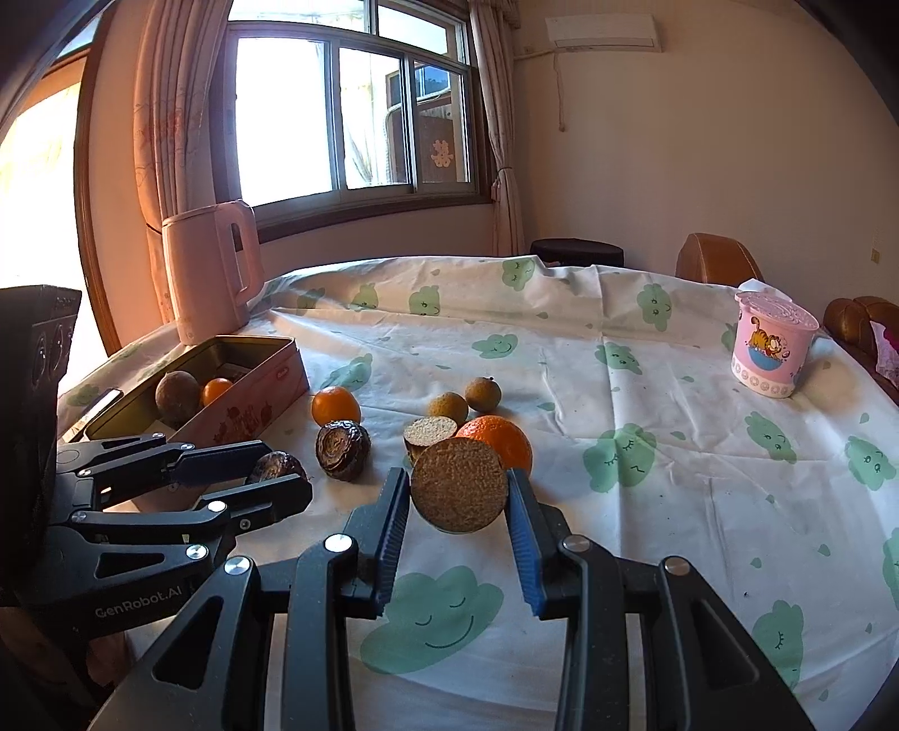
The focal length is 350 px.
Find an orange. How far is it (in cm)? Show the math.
Pixel: (507, 440)
Edges: (471, 420), (532, 461)
Apparent size = √((532 − 471)² + (461 − 420)²) = 73 px
True size ≈ 3.9 cm
Depth = focal length × true size ÷ apparent size = 350 × 3.9 ÷ 73 = 18.7 cm
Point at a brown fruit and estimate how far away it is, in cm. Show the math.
Pixel: (482, 394)
Edges: (470, 382), (495, 407)
Apparent size = √((495 − 470)² + (407 − 382)²) = 35 px
True size ≈ 2.6 cm
Depth = focal length × true size ÷ apparent size = 350 × 2.6 ÷ 35 = 26.0 cm
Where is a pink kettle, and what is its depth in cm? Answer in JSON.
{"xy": [210, 298], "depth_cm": 42.8}
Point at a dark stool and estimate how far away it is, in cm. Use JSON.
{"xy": [572, 252], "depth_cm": 180.7}
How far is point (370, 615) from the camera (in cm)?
6.5
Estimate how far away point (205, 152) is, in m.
0.741
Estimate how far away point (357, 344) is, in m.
0.352
